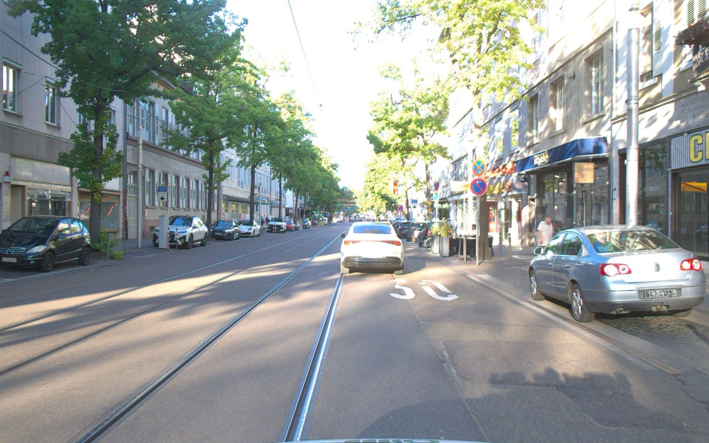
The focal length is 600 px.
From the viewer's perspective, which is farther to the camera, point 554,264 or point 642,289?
point 554,264

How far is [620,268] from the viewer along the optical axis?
8980 mm

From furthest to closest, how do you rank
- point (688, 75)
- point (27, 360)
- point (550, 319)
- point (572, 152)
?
point (572, 152)
point (688, 75)
point (550, 319)
point (27, 360)

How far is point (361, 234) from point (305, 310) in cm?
639

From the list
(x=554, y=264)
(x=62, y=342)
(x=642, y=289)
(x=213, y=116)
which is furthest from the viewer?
(x=213, y=116)

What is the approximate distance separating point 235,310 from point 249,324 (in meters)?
1.51

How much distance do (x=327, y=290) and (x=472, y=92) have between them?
42.3 ft

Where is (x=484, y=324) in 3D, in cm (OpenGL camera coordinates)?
(185, -152, -889)

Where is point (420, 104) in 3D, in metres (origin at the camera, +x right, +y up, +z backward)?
(4.12, 7.37, -40.69)

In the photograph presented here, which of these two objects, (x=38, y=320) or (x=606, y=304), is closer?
(x=606, y=304)

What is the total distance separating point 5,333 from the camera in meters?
8.49

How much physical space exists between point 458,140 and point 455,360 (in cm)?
4607

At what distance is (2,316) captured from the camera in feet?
32.8

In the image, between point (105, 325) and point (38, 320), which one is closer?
point (105, 325)

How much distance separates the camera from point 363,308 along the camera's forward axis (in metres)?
10.5

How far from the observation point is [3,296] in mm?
12750

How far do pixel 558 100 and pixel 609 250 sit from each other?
19.1 m

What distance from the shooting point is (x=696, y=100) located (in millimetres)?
15068

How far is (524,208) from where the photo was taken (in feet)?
103

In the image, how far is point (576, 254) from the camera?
32.9 ft

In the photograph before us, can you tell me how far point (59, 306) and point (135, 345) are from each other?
179 inches

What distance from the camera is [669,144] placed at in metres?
16.1

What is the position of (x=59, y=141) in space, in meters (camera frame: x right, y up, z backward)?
(-14.35, 3.45, -28.45)
